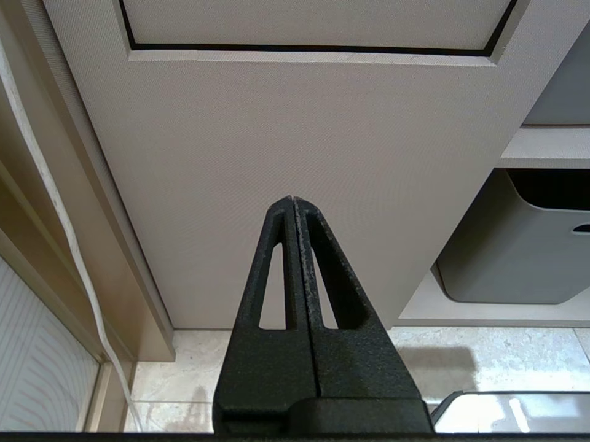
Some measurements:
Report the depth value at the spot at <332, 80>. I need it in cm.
32.8 centimetres.

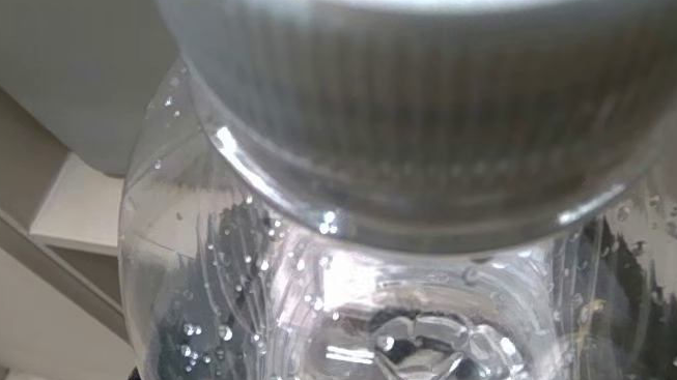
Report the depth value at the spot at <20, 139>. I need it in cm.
41.2 centimetres.

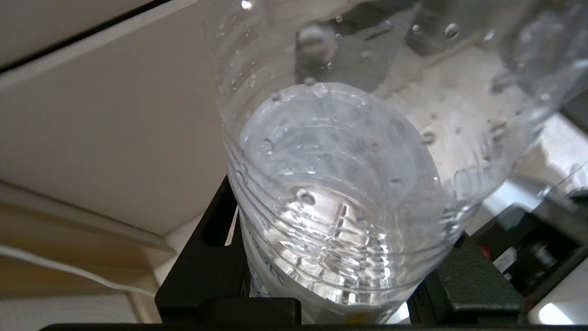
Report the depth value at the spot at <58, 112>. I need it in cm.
29.2 centimetres.

